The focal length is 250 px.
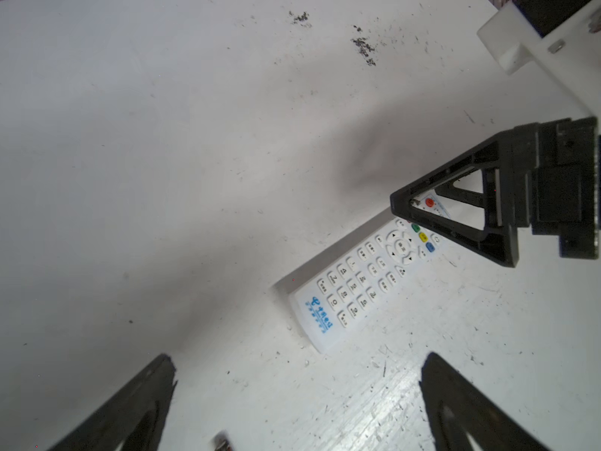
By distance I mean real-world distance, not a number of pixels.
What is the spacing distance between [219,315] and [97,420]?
0.480 feet

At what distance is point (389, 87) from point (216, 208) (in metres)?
0.256

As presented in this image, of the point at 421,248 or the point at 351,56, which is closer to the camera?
the point at 421,248

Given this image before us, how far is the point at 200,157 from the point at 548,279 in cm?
38.1

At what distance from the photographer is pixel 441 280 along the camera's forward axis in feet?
0.828

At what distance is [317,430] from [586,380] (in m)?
0.266

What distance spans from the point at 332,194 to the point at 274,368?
156mm

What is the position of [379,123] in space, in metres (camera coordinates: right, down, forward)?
(0.093, -0.113, 0.299)

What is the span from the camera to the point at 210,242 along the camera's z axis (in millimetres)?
222

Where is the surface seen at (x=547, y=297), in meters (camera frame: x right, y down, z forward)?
(0.257, 0.070, 0.269)

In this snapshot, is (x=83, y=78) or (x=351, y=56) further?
(x=351, y=56)

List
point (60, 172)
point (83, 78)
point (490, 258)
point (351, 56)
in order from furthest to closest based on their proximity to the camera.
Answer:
point (351, 56), point (83, 78), point (60, 172), point (490, 258)

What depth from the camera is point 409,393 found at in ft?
0.708

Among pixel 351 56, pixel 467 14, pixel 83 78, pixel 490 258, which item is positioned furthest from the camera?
pixel 467 14

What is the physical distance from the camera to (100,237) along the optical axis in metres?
0.207

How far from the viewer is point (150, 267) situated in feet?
0.678

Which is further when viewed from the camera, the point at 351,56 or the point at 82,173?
the point at 351,56

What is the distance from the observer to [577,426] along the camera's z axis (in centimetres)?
23.4

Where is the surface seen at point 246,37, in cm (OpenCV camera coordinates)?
(-6.5, -21.3, 30.2)

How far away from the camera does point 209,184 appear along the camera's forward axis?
237 mm

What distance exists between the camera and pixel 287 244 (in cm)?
23.4

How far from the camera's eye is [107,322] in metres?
0.190

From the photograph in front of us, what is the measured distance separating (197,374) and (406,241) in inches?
7.92
